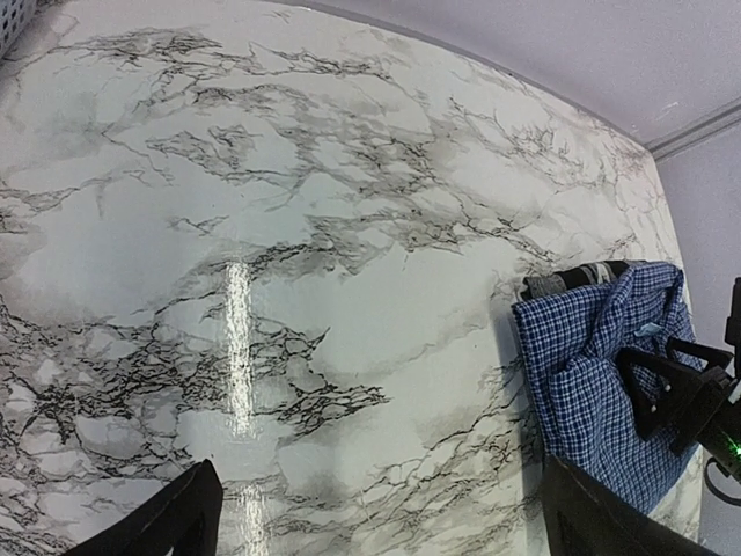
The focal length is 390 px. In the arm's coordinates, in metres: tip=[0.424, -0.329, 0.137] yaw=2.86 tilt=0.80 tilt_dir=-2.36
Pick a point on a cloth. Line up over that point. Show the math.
Cloth: pixel (574, 330)
Spot straight below the gripper: (281, 433)
Error right in the image: about 0.201 m
Error up in the image: about 0.059 m
Image right, in the arm's axes = (cos(yaw), sin(yaw)) = (cos(2.86), sin(2.86)) = (-0.961, 0.278)
Image up, in the arm's axes = (-sin(yaw), cos(yaw)) = (-0.278, -0.961)
Move = error right * image right + error up * image up = 0.201 * (-0.961, 0.278) + 0.059 * (-0.278, -0.961) = (-0.210, -0.001) m
New position = tip + move = (0.424, -0.329) + (-0.210, -0.001) = (0.214, -0.330) m
Distance to move = sqrt((-0.210)^2 + (-0.001)^2) = 0.210 m
Lined up to begin with (within 0.02 m)? 0.210 >= 0.02, so no
